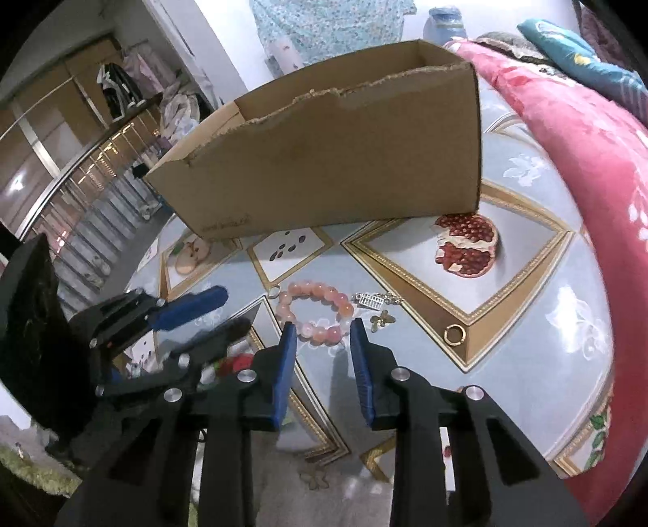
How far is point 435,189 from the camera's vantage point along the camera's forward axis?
0.16 m

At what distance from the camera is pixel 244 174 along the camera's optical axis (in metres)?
0.18

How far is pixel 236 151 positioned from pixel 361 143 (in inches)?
3.59

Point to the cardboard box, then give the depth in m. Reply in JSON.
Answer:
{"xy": [324, 162], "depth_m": 0.161}

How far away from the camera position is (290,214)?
215 mm

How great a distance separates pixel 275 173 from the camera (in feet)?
0.58

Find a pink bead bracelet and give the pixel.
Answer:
[314, 310]

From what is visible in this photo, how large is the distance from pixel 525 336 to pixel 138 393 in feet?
0.70

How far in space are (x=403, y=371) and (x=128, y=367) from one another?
1.016 feet

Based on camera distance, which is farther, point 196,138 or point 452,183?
point 196,138

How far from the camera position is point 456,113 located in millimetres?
107

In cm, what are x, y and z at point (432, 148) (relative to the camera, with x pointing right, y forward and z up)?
(6.9, 13.2, 7.4)

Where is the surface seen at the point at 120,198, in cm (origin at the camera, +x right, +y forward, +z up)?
(-204.1, 183.4, 69.7)

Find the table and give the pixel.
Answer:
[547,308]

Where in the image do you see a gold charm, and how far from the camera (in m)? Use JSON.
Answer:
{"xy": [383, 319], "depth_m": 0.149}

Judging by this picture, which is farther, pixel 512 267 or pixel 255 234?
pixel 255 234

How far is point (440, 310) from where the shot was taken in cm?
13.7

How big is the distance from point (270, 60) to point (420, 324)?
8.128ft

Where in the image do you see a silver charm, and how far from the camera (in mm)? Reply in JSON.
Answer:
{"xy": [371, 301], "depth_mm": 159}

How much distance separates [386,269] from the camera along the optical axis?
0.17 meters

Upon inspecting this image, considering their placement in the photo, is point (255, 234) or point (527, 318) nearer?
point (527, 318)

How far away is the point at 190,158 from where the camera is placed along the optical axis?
0.17 metres

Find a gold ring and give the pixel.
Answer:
[455, 335]
